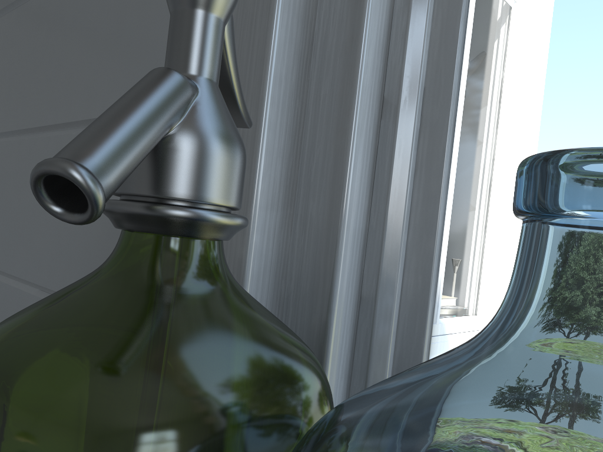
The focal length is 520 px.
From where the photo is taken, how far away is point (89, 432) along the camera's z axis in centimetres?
359

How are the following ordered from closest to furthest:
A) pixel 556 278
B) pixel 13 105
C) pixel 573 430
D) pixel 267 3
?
pixel 267 3 → pixel 13 105 → pixel 573 430 → pixel 556 278

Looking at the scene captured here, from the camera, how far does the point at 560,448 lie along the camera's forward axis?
658cm

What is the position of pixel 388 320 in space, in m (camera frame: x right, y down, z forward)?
(0.05, 0.05, 0.28)

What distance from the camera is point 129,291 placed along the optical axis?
321 cm

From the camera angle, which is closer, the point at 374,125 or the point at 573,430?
the point at 374,125

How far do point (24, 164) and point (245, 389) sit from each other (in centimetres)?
344

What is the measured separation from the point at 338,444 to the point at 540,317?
10.4ft

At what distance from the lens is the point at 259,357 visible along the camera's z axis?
3.34 metres

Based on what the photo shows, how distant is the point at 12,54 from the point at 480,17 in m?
0.51

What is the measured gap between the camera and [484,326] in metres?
0.26

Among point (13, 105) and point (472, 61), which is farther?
point (13, 105)

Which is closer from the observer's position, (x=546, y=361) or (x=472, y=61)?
(x=472, y=61)

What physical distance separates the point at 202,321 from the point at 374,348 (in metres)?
3.27

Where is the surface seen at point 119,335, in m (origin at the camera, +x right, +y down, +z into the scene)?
(-1.19, 0.65, 3.40)

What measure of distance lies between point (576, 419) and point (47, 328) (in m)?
6.37

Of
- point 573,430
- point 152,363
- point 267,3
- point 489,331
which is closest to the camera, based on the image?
point 267,3

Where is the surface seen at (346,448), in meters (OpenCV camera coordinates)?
(0.53, 2.51, 6.15)

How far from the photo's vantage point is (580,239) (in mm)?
7257

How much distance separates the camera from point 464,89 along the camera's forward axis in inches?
11.1

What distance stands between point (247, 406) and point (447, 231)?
12.2 ft

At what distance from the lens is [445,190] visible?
0.28 metres

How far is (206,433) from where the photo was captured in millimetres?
3864
